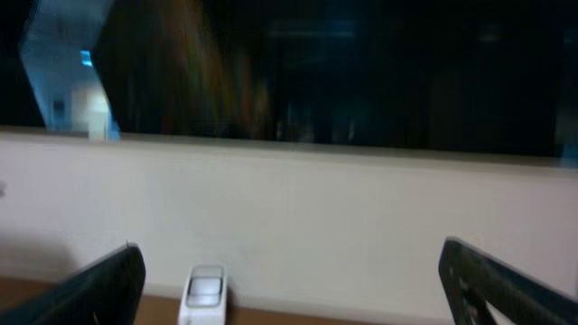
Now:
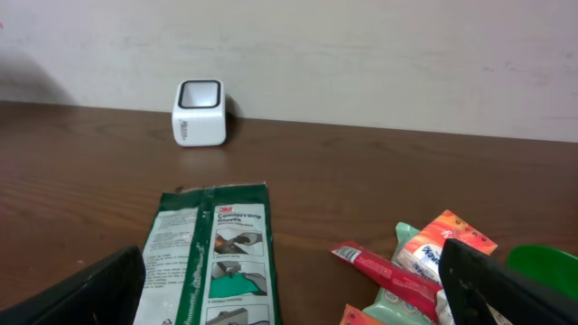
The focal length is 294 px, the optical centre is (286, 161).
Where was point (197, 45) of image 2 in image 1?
[206, 242]
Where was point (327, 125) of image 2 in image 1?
[313, 314]
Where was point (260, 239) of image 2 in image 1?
out of view
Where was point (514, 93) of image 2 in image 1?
hidden
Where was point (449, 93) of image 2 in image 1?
[414, 288]
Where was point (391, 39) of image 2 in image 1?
[361, 245]
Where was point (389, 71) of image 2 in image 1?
[363, 269]
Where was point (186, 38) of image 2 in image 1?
[198, 237]
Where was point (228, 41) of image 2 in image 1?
[232, 241]
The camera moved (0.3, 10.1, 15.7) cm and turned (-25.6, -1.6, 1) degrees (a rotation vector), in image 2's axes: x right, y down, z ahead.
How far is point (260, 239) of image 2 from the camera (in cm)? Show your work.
In image 1: out of view, so can't triangulate
Estimated depth ≈ 33.3 cm
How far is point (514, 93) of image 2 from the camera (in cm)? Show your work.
In image 1: hidden, so can't triangulate
Estimated depth ≈ 53.8 cm
